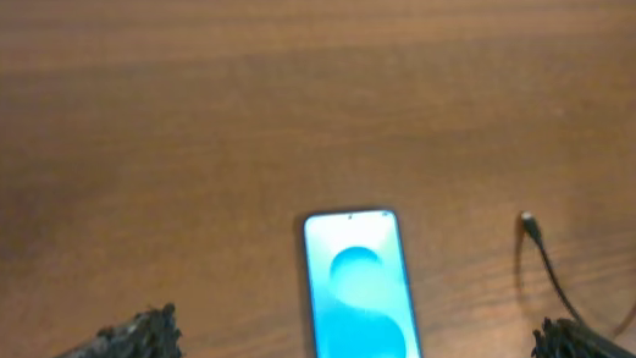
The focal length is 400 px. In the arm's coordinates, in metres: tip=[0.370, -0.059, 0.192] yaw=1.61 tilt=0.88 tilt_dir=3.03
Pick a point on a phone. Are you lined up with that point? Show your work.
Phone: at (369, 354)
Going straight down, the gripper lands at: (312, 356)
Gap right in the image: about 0.040 m
Gap up in the image: about 0.002 m
Image right, in the arm's axes = (cos(yaw), sin(yaw)) = (cos(1.61), sin(1.61)) = (-0.039, 0.999)
Image up, in the arm's axes = (-sin(yaw), cos(yaw)) = (-0.999, -0.039)
Move = gap right * image right + gap up * image up = 0.040 * (-0.039, 0.999) + 0.002 * (-0.999, -0.039) = (-0.004, 0.040) m
New position = tip + move = (0.370, -0.059) + (-0.004, 0.040) = (0.366, -0.019) m
Length of the move = sqrt((-0.004)^2 + 0.040^2) = 0.040 m
Lined up (within 0.02 m)? 0.040 >= 0.02, so no
